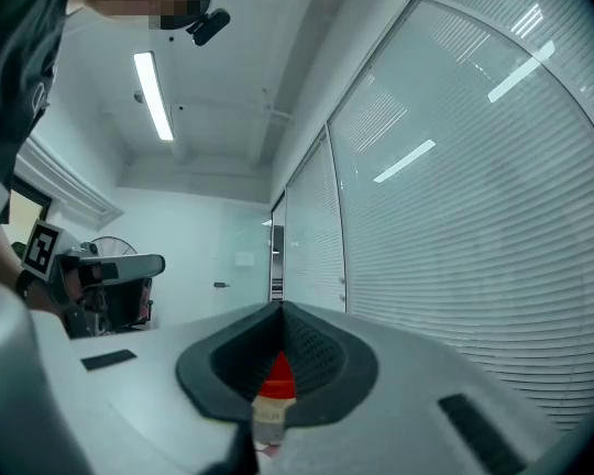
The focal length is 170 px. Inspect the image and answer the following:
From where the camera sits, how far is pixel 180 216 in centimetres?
238.7

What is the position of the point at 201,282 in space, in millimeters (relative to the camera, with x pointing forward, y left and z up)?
(2304, 1461, -723)

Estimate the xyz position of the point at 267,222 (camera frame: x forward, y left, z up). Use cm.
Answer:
(288.7, 51.7, 26.2)

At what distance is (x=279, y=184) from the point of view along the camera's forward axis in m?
2.380

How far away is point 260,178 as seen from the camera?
121.85 inches

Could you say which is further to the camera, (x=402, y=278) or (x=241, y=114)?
(x=241, y=114)

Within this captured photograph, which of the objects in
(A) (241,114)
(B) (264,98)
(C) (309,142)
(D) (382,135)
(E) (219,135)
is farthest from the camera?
(E) (219,135)

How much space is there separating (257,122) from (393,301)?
2.608 meters

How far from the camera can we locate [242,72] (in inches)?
53.06

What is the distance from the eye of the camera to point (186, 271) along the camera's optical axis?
2256 millimetres

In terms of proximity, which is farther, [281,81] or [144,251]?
[144,251]

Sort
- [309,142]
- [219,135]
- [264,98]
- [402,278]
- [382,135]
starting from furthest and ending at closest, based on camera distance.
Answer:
[219,135] > [264,98] > [309,142] > [382,135] > [402,278]

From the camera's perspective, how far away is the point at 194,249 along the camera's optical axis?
2363 millimetres

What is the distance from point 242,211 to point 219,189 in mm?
624

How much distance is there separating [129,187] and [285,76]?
328.9 cm

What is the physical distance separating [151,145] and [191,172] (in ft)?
3.295

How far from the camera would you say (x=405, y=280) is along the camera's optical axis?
1.878ft

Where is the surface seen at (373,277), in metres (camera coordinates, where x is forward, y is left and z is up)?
(0.729, -0.350, -0.187)

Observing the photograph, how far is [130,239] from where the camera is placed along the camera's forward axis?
2.003m

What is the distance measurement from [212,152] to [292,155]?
190.8 centimetres

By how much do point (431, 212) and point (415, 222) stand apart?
73 mm

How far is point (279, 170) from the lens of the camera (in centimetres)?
244.9

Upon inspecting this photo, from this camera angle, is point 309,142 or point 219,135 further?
point 219,135
